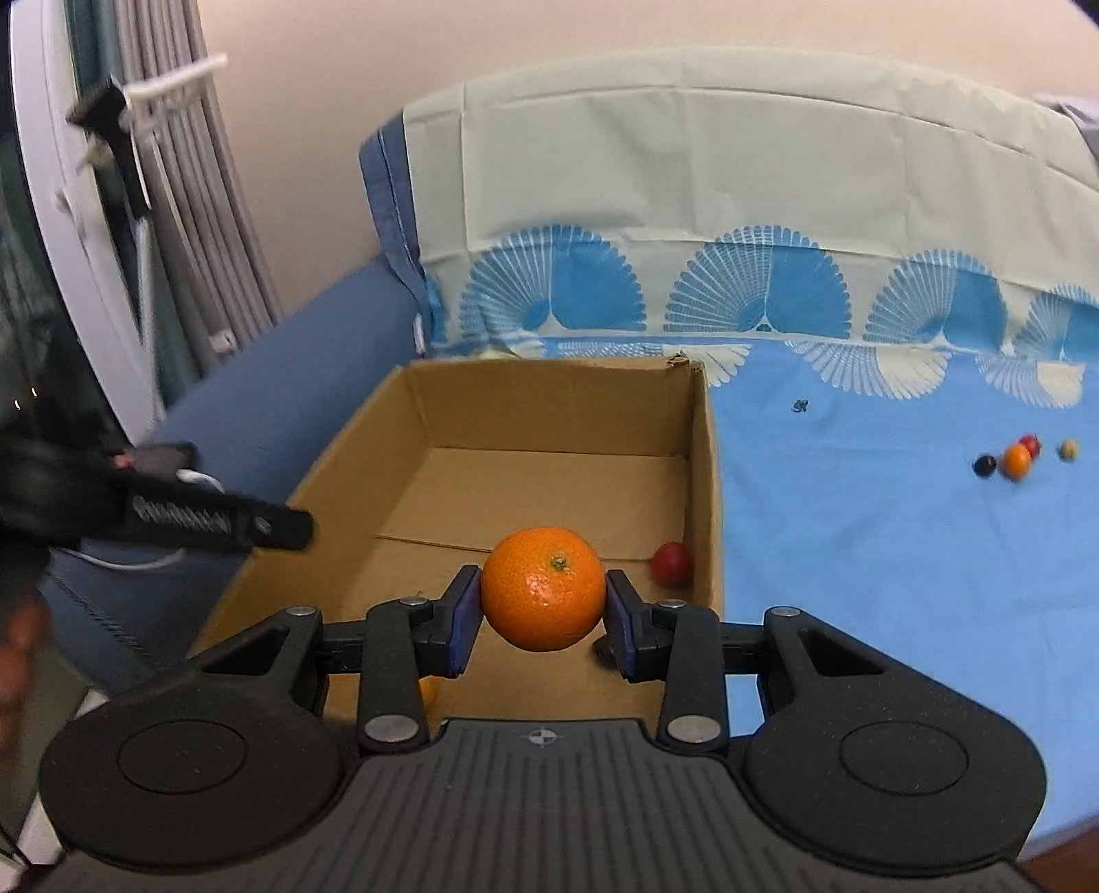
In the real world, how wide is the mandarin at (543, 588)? 1.2 inches
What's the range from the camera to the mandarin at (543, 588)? 4.6 inches
